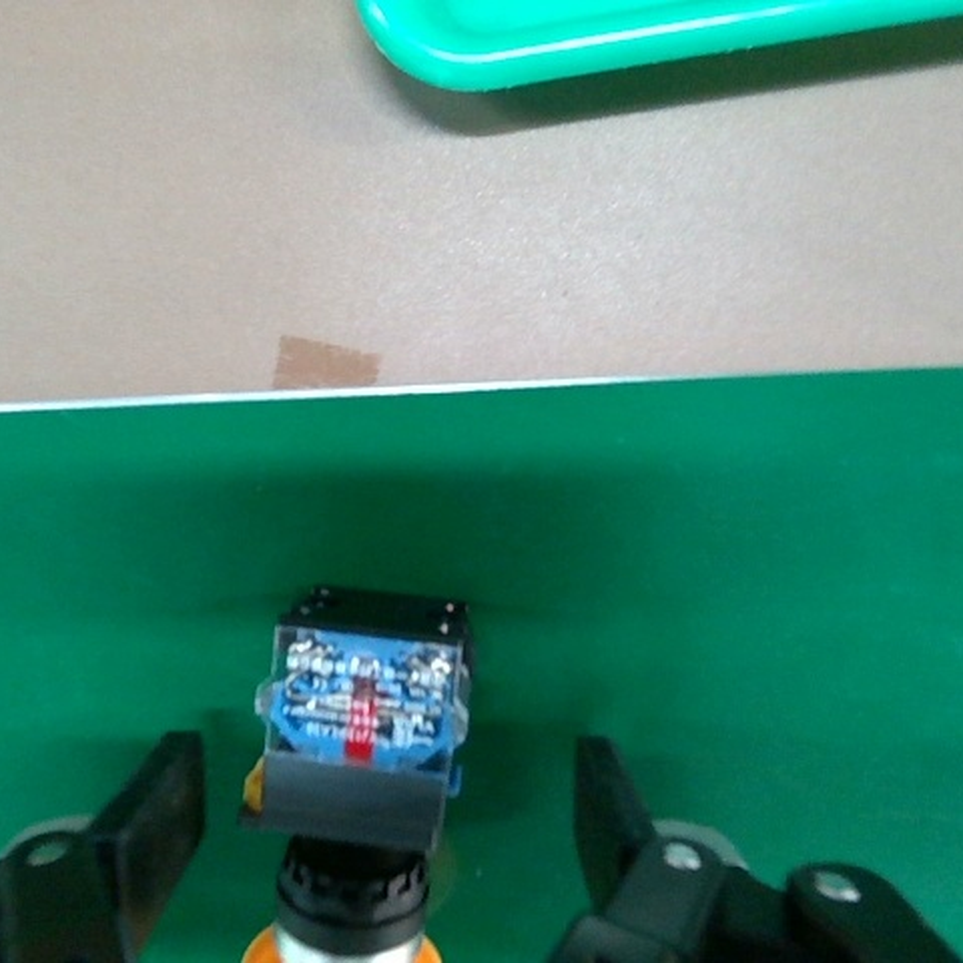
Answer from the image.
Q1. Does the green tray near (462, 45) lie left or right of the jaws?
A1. right

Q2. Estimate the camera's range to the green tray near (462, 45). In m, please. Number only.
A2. 0.187

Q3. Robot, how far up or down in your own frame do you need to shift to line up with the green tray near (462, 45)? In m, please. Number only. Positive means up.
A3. 0.163

